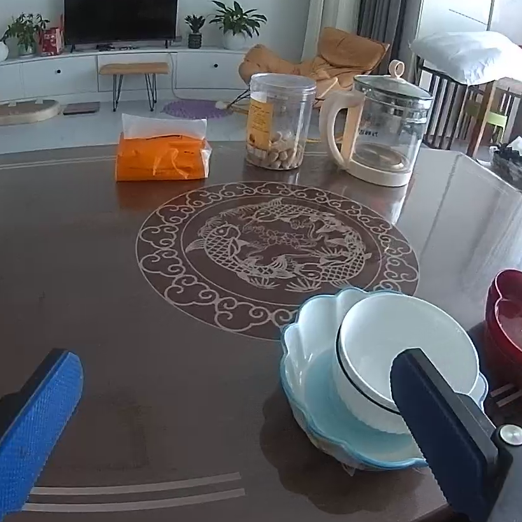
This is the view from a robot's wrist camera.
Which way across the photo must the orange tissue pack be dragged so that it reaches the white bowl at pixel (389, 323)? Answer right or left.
right
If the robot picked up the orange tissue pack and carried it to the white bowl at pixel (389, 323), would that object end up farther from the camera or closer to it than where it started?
closer
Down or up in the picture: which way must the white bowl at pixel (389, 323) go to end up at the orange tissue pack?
up
